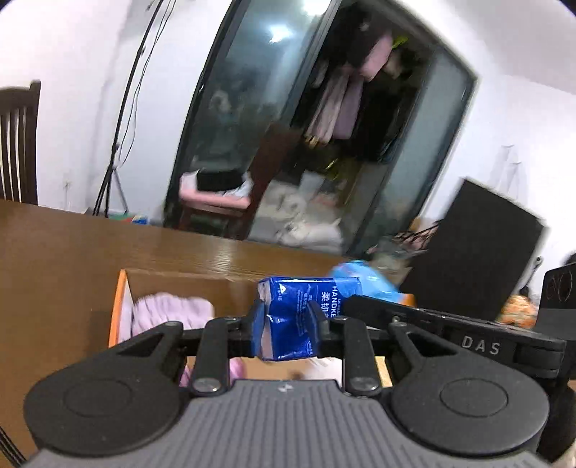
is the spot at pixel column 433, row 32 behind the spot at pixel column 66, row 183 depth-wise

yes

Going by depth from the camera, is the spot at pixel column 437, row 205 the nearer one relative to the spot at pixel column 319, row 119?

yes

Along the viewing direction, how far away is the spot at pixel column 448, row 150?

The z-distance from the camera to the spot at pixel column 448, row 150 is 218 cm.

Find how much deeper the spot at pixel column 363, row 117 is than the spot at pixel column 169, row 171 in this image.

The distance from the camera to the spot at pixel column 363, row 117 exceeds that to the spot at pixel column 169, row 171 by 133 cm.

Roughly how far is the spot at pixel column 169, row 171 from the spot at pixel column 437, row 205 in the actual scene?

The distance separating the spot at pixel column 169, row 171 and the spot at pixel column 437, row 205 is roughly 241 cm.

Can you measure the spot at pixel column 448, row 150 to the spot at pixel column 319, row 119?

distance from the spot at pixel column 448, row 150 to the spot at pixel column 319, row 119 is roughly 144 cm

